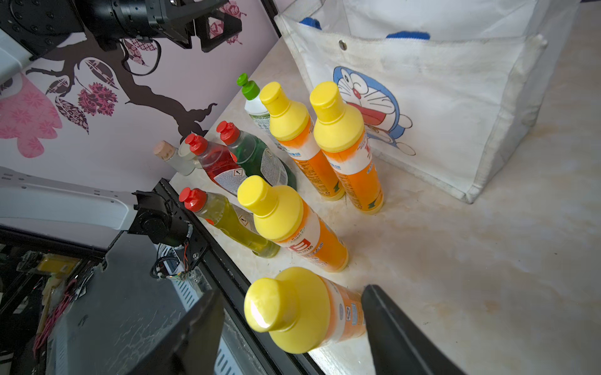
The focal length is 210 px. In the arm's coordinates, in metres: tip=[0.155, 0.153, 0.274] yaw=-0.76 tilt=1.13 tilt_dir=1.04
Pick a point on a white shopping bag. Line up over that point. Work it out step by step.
White shopping bag: pixel (445, 95)
Spot straight below the gripper: (377, 327)
Offset right in the image ≈ 0.127 m
Offset up in the image ≈ 0.169 m
Image right, in the arm's axes = (cos(yaw), sin(yaw)) = (cos(-0.76), sin(-0.76)) = (0.725, -0.689)
Image up, in the arm's axes = (-sin(yaw), cos(yaw)) = (0.689, 0.725)
Move = offset right × image right + offset up × image up = 0.127 × (0.725, -0.689) + 0.169 × (0.689, 0.725) = (0.209, 0.035) m
New position = tip + move = (0.155, 0.153) + (0.209, 0.035) = (0.364, 0.188) m
Distance to move = √(0.209² + 0.035²) = 0.212 m
Lined up to begin with (within 0.02 m)? 0.212 ≥ 0.02, so no
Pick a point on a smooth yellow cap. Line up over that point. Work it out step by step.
Smooth yellow cap: pixel (339, 130)
Spot straight below the gripper: (377, 327)
Offset right in the image ≈ 0.024 m, after correcting for the viewing angle (in raw pixels, the point is left of the landing spot)
Offset up in the image ≈ 0.144 m
Image right, in the arm's axes = (cos(yaw), sin(yaw)) = (cos(-0.76), sin(-0.76)) = (0.725, -0.689)
Image up, in the arm's axes = (-sin(yaw), cos(yaw)) = (0.689, 0.725)
Move = offset right × image right + offset up × image up = 0.024 × (0.725, -0.689) + 0.144 × (0.689, 0.725) = (0.117, 0.088) m
New position = tip + move = (0.155, 0.153) + (0.117, 0.088) = (0.272, 0.241) m
Distance to move = √(0.117² + 0.088²) = 0.146 m
Lined up to begin with (within 0.02 m)? 0.146 ≥ 0.02, so no
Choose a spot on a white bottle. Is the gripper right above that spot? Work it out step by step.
White bottle: pixel (255, 108)
Spot straight below the gripper: (377, 327)
Offset right in the image ≈ -0.134 m
Offset up in the image ≈ 0.329 m
Image right, in the arm's axes = (cos(yaw), sin(yaw)) = (cos(-0.76), sin(-0.76)) = (0.725, -0.689)
Image up, in the arm's axes = (-sin(yaw), cos(yaw)) = (0.689, 0.725)
Move = offset right × image right + offset up × image up = -0.134 × (0.725, -0.689) + 0.329 × (0.689, 0.725) = (0.130, 0.331) m
New position = tip + move = (0.155, 0.153) + (0.130, 0.331) = (0.285, 0.484) m
Distance to move = √(0.130² + 0.331²) = 0.356 m
Lined up (within 0.02 m)? 0.356 ≥ 0.02, so no
